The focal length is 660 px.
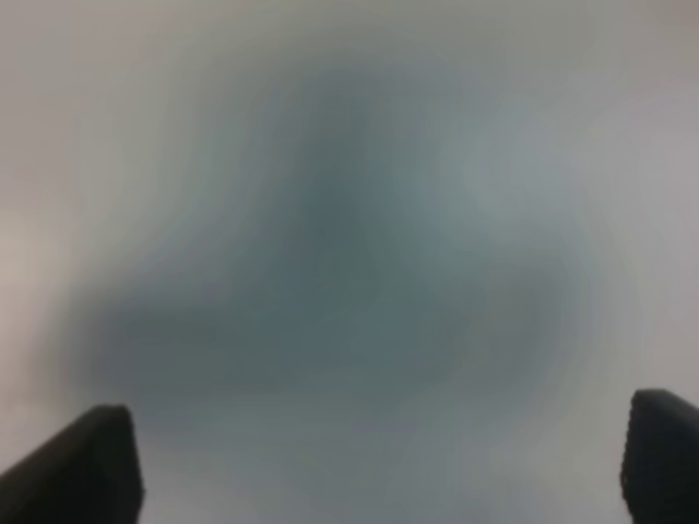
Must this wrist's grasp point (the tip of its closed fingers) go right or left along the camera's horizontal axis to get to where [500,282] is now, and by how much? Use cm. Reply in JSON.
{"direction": "right", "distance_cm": 4.4}

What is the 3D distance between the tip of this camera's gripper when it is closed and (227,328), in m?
0.077

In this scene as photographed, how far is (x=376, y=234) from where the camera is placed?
19.6 centimetres

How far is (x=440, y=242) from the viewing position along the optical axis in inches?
7.95

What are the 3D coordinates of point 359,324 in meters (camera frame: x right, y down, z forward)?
(0.002, 0.018, 0.197)

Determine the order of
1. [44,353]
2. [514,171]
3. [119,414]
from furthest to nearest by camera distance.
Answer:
[514,171]
[44,353]
[119,414]

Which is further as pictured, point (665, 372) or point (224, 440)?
point (665, 372)

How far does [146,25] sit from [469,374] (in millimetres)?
136

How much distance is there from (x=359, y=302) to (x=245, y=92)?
68 mm

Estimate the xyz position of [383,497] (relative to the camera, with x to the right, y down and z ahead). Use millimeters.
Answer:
(10, 71, 203)

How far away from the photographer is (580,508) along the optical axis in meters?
0.222

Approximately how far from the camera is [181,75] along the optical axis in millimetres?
179

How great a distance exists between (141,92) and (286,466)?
112 mm

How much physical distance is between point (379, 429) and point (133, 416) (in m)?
0.071

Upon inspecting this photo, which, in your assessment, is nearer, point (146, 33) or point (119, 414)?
point (119, 414)

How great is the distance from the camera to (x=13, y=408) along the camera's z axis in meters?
0.174

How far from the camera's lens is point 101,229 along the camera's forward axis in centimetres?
17.6

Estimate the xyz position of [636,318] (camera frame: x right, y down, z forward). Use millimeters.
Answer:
(94, 18, 222)

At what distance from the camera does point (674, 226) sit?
22.3cm

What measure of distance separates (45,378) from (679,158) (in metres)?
0.204

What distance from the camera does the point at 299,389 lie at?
0.193 meters

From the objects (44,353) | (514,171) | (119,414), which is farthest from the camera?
(514,171)

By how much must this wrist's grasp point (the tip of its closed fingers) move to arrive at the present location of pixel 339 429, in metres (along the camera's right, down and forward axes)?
(-0.006, 0.019, 0.077)

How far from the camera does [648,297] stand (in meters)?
0.223

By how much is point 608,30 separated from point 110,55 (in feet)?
0.490

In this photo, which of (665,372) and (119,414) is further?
(665,372)

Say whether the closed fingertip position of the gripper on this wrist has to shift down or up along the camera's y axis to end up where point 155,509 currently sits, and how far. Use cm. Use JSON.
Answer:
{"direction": "down", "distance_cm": 3.8}
